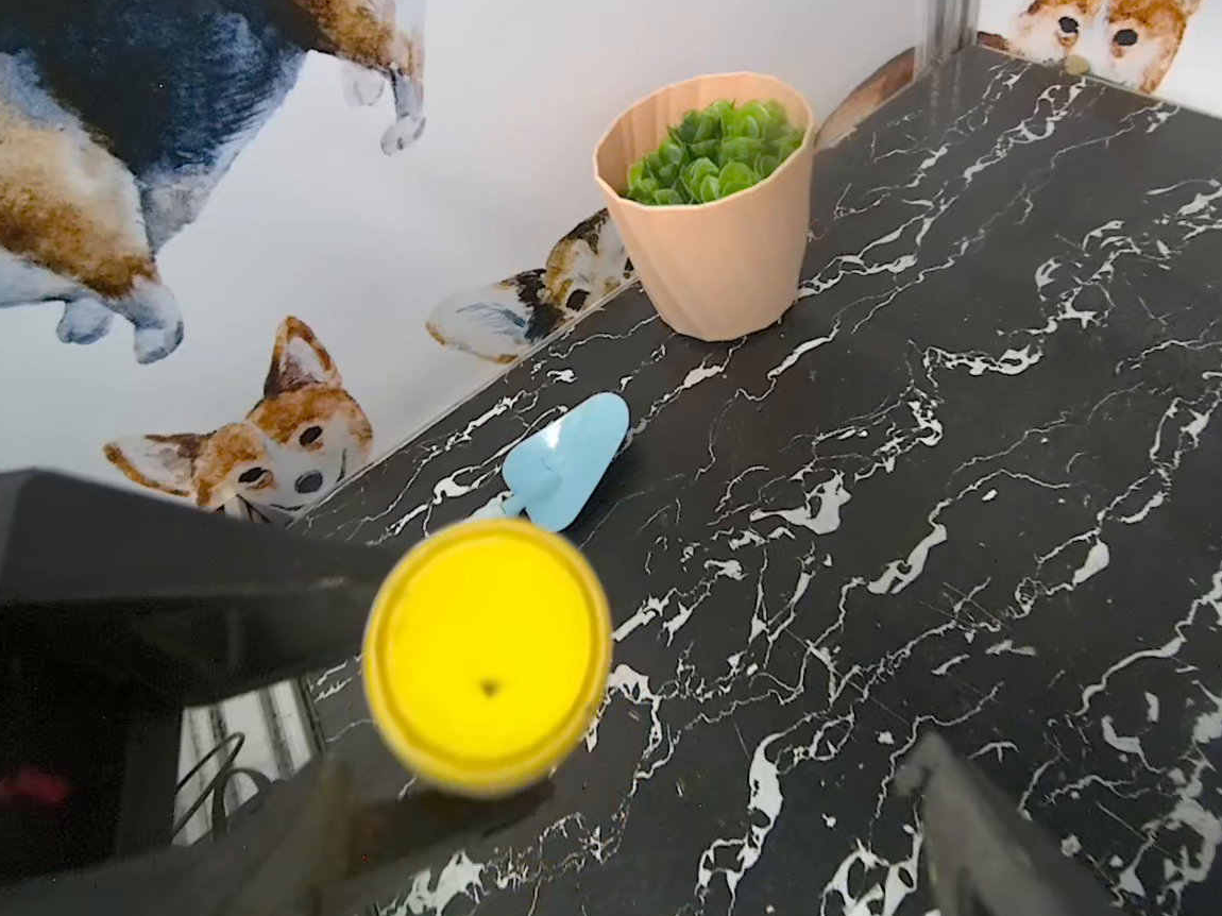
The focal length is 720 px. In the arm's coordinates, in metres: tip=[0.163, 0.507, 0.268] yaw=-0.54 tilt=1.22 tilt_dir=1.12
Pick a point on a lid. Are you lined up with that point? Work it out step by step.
Lid: pixel (488, 658)
Where the gripper would land if lowered straight down: (642, 794)
Gap right in the picture ≈ -0.015 m
Gap up in the picture ≈ 0.009 m
Picture right, in the arm's axes = (cos(yaw), sin(yaw)) = (cos(-0.54), sin(-0.54)) = (0.858, -0.514)
Picture up, in the arm's axes = (-sin(yaw), cos(yaw)) = (0.514, 0.858)
Move = gap right · picture right + gap up · picture up = -0.015 · (0.858, -0.514) + 0.009 · (0.514, 0.858) = (-0.008, 0.015) m
New position = tip + move = (0.163, 0.507) + (-0.008, 0.015) = (0.155, 0.522) m
Length of the move = √((-0.008)² + 0.015²) = 0.017 m
Lined up (within 0.02 m)? 0.017 < 0.02, so yes
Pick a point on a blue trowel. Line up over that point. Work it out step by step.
Blue trowel: pixel (570, 459)
Where the gripper would land if lowered straight down: (642, 794)
Gap right in the picture ≈ -0.104 m
Gap up in the picture ≈ 0.241 m
Picture right, in the arm's axes = (cos(yaw), sin(yaw)) = (cos(-0.54), sin(-0.54)) = (0.858, -0.514)
Picture up, in the arm's axes = (-sin(yaw), cos(yaw)) = (0.514, 0.858)
Move = gap right · picture right + gap up · picture up = -0.104 · (0.858, -0.514) + 0.241 · (0.514, 0.858) = (0.035, 0.260) m
New position = tip + move = (0.163, 0.507) + (0.035, 0.260) = (0.198, 0.767) m
Length of the move = √(0.035² + 0.260²) = 0.262 m
Lined up before the move (within 0.02 m)? 0.262 ≥ 0.02, so no
